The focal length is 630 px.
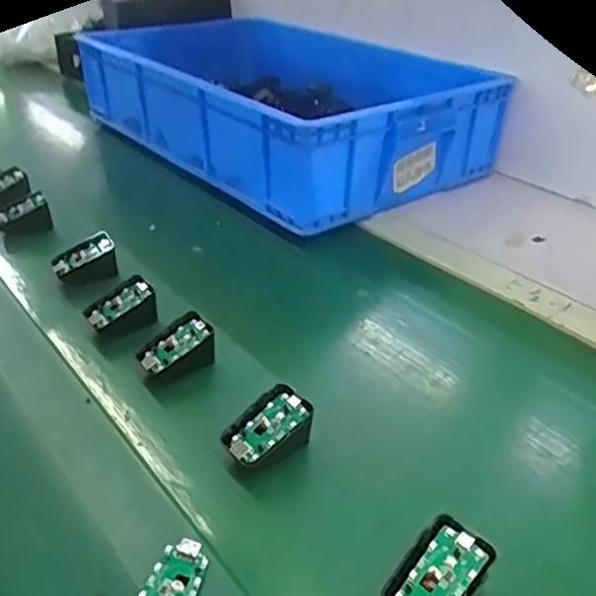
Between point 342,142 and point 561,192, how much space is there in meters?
0.37

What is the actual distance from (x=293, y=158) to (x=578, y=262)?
0.36m

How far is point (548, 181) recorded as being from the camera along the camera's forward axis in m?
0.93

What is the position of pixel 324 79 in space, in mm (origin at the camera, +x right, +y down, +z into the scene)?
(44, -368, 1067)

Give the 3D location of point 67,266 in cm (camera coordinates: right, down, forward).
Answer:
(-25.7, -3.5, 70.8)

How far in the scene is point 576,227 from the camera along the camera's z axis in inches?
32.37

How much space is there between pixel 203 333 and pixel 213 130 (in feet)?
1.27

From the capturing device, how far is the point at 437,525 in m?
0.40

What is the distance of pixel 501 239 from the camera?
31.17 inches

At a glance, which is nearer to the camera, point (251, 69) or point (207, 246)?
point (207, 246)

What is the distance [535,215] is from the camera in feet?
2.78

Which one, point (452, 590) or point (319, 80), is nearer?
point (452, 590)

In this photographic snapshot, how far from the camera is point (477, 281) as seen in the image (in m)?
0.68

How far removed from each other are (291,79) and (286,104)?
0.402ft

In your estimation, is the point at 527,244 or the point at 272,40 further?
the point at 272,40

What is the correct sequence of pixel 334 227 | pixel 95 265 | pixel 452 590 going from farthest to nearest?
1. pixel 334 227
2. pixel 95 265
3. pixel 452 590

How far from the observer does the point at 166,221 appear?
853 mm

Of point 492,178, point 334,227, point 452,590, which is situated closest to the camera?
point 452,590

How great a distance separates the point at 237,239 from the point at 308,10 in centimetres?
73.6

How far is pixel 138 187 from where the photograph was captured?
836 mm

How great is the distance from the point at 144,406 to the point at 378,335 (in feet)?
0.77

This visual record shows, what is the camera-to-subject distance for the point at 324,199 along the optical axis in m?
0.77

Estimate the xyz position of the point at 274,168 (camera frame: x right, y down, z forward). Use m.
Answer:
(-0.028, -0.159, 0.774)
